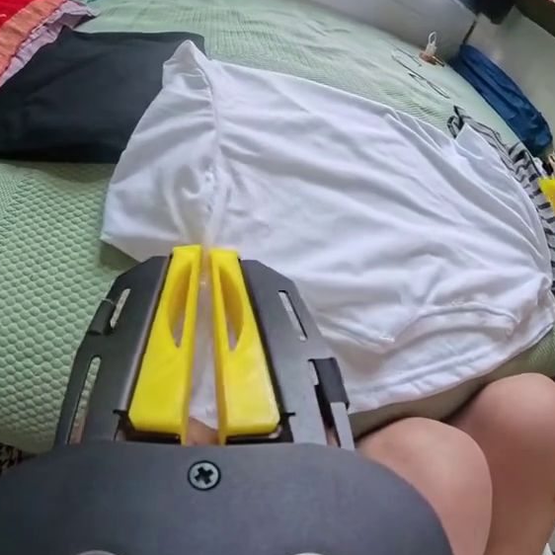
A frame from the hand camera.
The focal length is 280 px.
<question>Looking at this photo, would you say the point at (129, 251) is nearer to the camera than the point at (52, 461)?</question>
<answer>No</answer>
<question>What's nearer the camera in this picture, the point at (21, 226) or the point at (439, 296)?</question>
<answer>point at (21, 226)</answer>
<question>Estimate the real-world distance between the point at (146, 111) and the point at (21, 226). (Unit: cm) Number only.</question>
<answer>16.5</answer>
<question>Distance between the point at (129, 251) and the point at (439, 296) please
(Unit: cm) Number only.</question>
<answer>31.3</answer>
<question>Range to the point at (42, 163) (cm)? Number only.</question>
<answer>19.4</answer>
